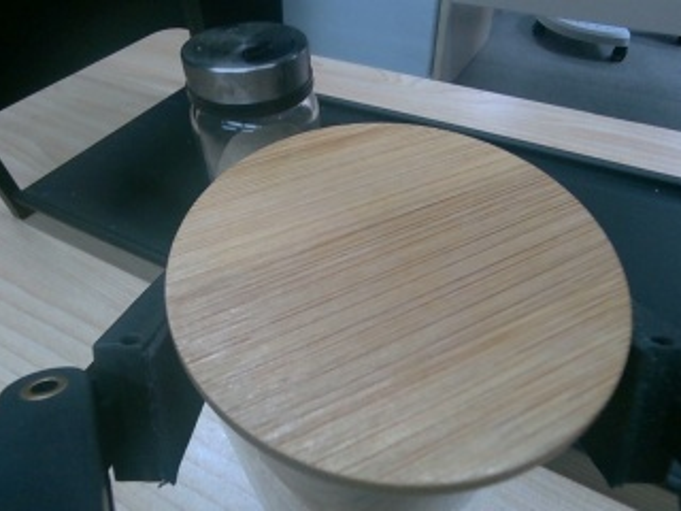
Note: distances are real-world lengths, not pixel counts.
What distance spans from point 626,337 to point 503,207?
2.8 cm

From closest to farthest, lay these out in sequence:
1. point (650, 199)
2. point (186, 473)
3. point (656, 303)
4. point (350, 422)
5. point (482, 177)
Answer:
1. point (350, 422)
2. point (482, 177)
3. point (186, 473)
4. point (656, 303)
5. point (650, 199)

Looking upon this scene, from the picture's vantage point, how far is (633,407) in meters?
0.071

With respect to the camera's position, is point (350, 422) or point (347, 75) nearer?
point (350, 422)

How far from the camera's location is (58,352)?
0.222 metres

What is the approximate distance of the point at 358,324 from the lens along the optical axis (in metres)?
0.066

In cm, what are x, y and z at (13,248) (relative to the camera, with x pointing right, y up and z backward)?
(-19.8, 0.4, -27.5)

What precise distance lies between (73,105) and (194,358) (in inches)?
16.49

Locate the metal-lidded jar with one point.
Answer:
(247, 90)

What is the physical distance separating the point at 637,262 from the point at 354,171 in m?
0.221

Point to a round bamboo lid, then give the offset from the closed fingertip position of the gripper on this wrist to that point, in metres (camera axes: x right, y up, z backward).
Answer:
[399, 292], offset (0.002, 0.001, 0.043)

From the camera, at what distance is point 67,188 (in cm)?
29.2

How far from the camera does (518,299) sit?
0.227 feet

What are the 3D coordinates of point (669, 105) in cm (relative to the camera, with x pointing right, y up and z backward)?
(109.0, 49.8, -154.7)

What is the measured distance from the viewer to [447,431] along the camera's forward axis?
0.057m

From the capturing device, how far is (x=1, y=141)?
35.5 centimetres

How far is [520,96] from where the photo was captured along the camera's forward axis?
1.605 meters

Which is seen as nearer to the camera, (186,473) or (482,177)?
(482,177)

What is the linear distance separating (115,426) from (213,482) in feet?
0.395
